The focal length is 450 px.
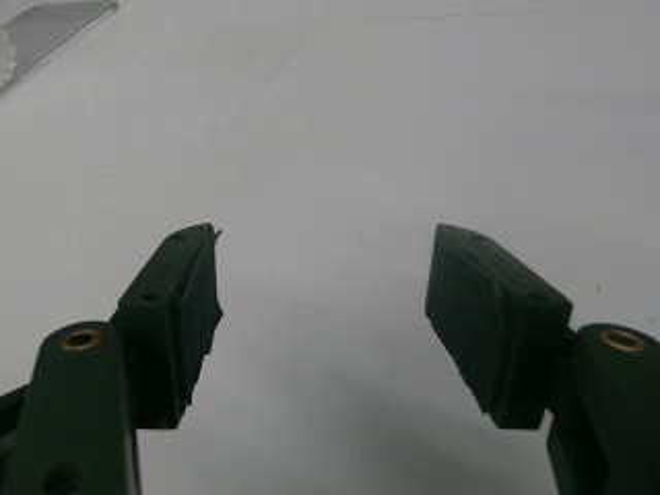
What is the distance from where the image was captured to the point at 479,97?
0.211 meters

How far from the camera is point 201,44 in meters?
0.314

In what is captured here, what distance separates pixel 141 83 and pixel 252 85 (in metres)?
0.090

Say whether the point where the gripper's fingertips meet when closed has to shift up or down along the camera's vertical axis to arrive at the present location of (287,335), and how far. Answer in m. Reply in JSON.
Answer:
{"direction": "down", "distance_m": 0.022}

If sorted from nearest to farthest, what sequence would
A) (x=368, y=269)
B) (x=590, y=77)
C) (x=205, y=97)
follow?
(x=368, y=269)
(x=590, y=77)
(x=205, y=97)

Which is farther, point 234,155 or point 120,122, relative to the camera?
point 120,122

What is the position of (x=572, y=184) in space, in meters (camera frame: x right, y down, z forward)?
(0.086, -0.022, 0.168)

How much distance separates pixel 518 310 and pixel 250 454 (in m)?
0.087

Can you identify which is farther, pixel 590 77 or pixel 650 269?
pixel 590 77

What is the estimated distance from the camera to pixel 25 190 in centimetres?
23.7

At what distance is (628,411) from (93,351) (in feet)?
0.233

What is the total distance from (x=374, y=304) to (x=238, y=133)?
5.08 inches

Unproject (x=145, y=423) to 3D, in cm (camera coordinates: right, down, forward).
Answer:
(-3.1, 2.9, 7.2)

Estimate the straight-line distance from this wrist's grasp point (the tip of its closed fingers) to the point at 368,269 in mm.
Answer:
49

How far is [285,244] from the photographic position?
0.569ft

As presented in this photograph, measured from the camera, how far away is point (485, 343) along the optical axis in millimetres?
80

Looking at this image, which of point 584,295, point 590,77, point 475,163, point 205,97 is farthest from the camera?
point 205,97

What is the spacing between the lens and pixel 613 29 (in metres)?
0.225

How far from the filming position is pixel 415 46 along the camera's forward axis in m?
0.252

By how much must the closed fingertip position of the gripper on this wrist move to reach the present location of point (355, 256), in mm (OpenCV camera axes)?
(11, -3, 50)

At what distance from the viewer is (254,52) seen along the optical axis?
0.945 feet

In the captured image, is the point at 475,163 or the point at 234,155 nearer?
the point at 475,163

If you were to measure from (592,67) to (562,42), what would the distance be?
26 mm

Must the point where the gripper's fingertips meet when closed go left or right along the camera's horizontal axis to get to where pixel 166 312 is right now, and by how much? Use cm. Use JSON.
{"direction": "left", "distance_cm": 2.4}

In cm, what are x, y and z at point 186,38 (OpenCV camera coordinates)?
(-10.8, -15.7, 32.7)

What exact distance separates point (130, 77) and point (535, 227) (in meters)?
0.279

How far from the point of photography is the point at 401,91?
8.90 inches
